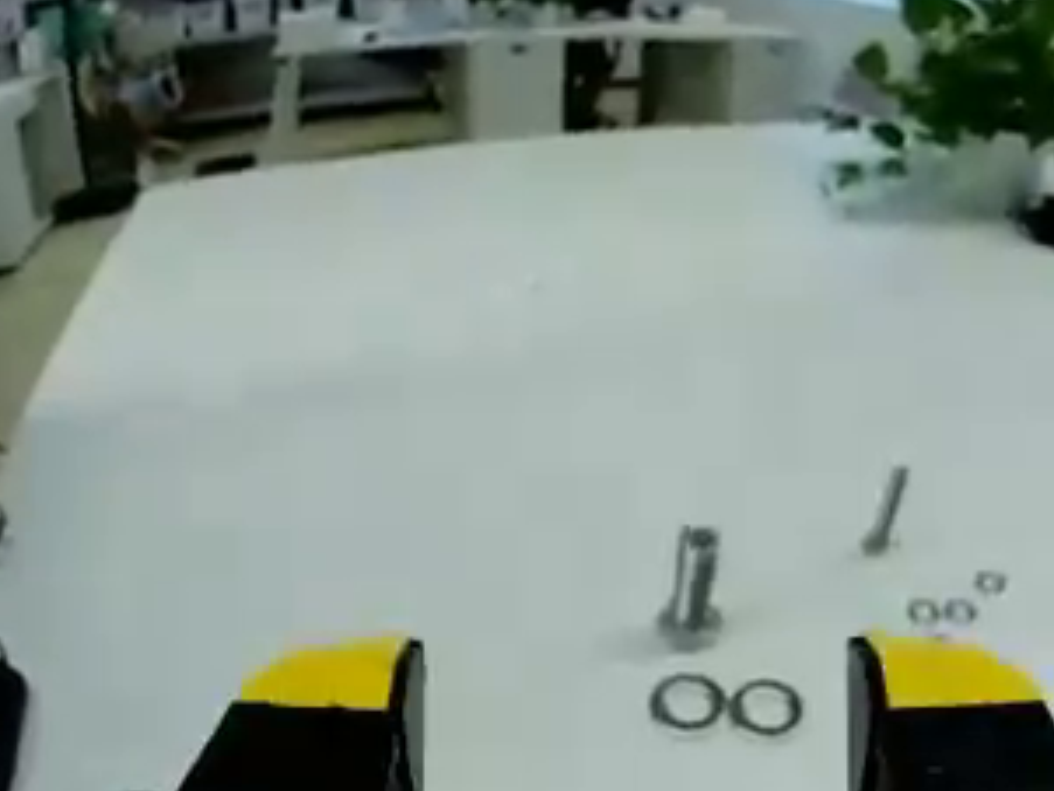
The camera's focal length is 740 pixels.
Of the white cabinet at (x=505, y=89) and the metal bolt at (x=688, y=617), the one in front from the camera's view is the metal bolt.
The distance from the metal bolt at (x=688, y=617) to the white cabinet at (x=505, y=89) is 117 inches.
